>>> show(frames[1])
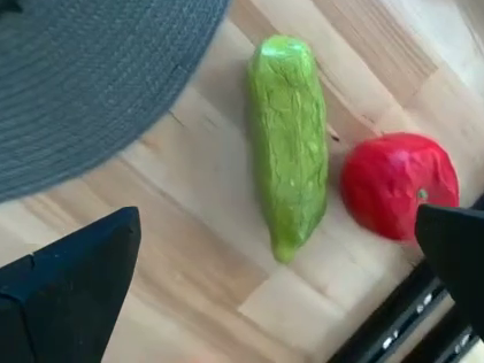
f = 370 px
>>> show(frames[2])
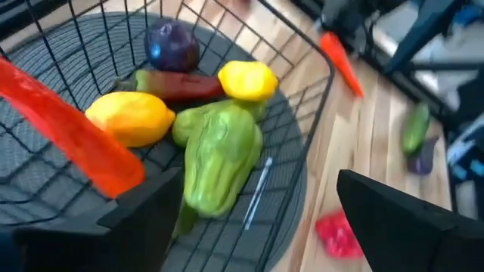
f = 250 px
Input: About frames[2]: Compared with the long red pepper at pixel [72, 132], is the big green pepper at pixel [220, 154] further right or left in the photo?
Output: right
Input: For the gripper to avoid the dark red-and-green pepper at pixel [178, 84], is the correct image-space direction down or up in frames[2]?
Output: down
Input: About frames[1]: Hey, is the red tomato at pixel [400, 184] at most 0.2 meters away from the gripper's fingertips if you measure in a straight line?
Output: yes
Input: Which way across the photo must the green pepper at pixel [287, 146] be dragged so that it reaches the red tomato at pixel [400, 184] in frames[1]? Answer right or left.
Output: right
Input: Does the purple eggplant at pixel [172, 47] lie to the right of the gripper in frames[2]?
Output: no
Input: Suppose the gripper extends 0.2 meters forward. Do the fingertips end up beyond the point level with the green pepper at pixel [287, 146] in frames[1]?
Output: yes
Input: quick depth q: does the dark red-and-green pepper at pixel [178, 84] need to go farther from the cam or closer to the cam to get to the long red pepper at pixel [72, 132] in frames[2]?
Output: closer
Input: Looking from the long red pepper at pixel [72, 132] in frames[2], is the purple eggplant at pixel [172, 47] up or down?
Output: up
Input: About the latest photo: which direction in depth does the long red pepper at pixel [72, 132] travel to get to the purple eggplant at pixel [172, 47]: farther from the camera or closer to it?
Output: farther
